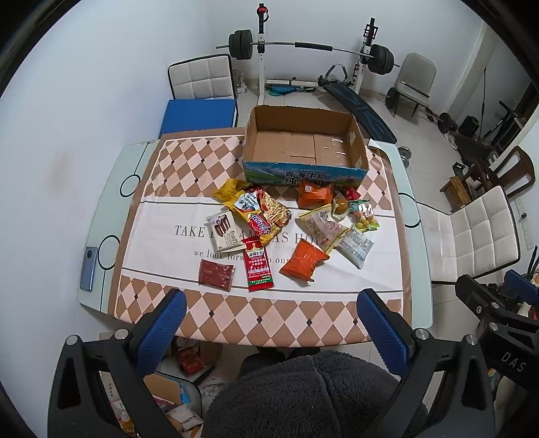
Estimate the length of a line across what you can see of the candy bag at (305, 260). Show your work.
Physical size ~ 9.0 cm
Edge pixels: (295, 277), (315, 247)
Size in the image = sqrt((315 - 295)**2 + (277 - 247)**2) = 36 px
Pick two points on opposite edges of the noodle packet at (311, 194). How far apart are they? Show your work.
Physical size ~ 9.2 cm
Edge pixels: (299, 193), (331, 197)
Size in the image = sqrt((331 - 299)**2 + (197 - 193)**2) = 32 px
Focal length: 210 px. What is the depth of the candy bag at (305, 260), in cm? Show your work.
Distance = focal length * physical size / size in the image = 210 * 9.0 / 36 = 52.5 cm
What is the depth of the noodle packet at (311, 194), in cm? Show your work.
Distance = focal length * physical size / size in the image = 210 * 9.2 / 32 = 60.4 cm
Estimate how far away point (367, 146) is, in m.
0.686
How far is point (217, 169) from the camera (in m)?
0.650
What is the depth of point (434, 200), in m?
1.410
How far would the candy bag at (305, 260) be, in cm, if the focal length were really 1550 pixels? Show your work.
Distance = focal length * physical size / size in the image = 1550 * 9.0 / 36 = 387.5 cm
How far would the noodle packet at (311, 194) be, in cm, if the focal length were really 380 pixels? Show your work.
Distance = focal length * physical size / size in the image = 380 * 9.2 / 32 = 109.2 cm
